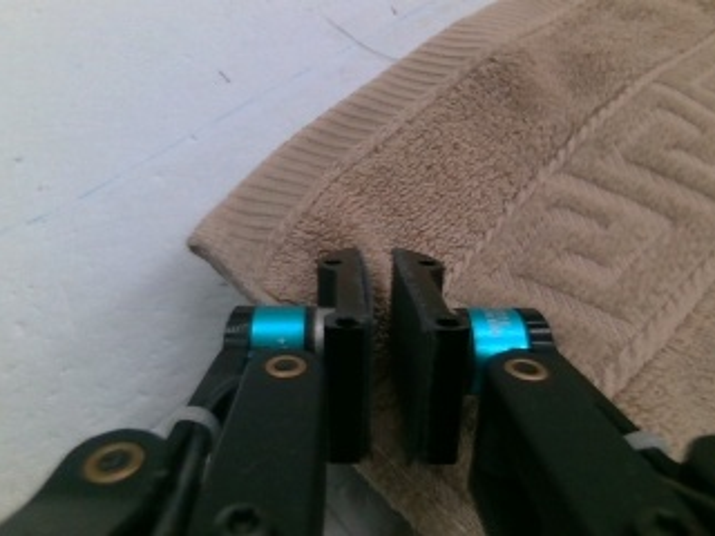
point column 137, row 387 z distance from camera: 9.9 centimeters
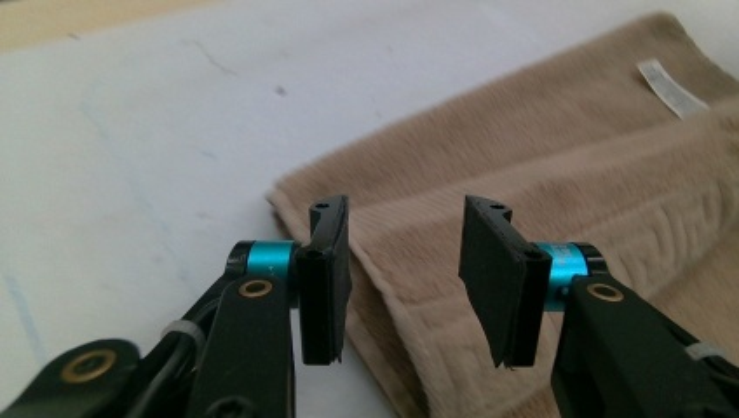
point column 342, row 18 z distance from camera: 26.2 centimeters
